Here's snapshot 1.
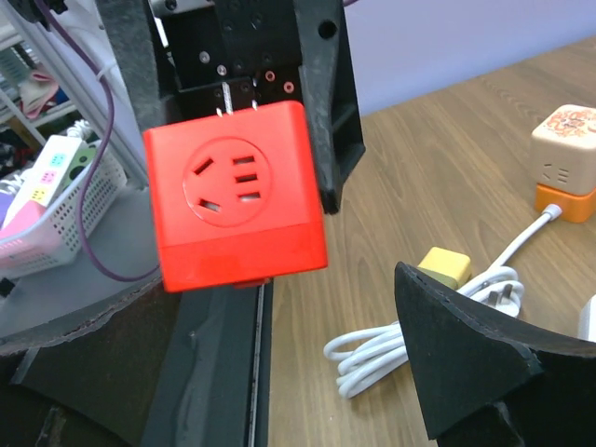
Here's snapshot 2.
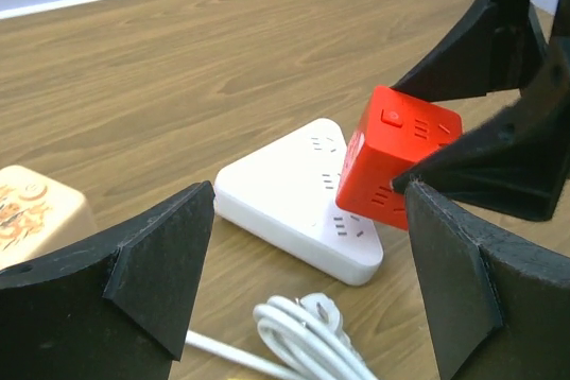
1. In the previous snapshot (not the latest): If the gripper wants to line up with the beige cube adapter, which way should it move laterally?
Right
